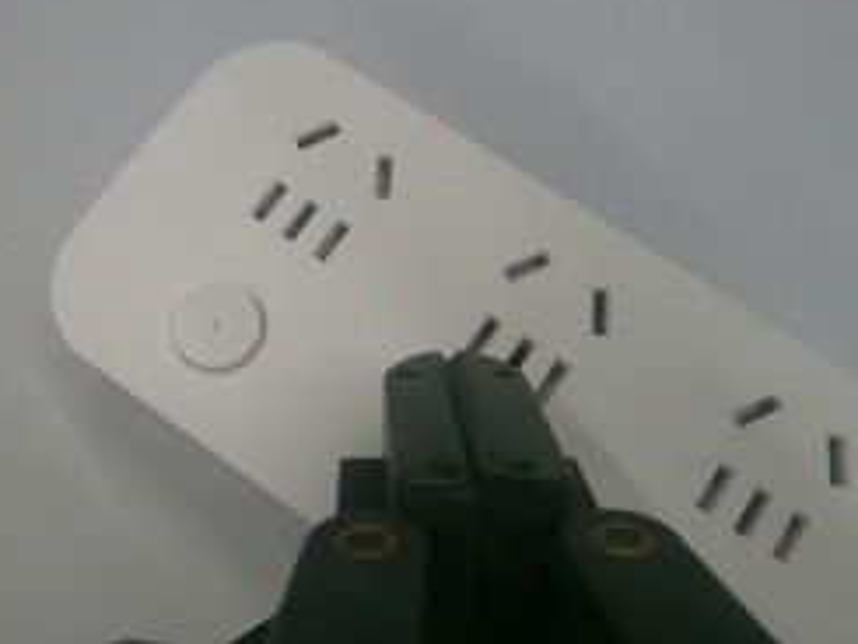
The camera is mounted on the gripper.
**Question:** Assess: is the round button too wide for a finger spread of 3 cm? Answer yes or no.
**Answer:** No

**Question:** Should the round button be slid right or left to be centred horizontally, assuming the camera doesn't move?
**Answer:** right

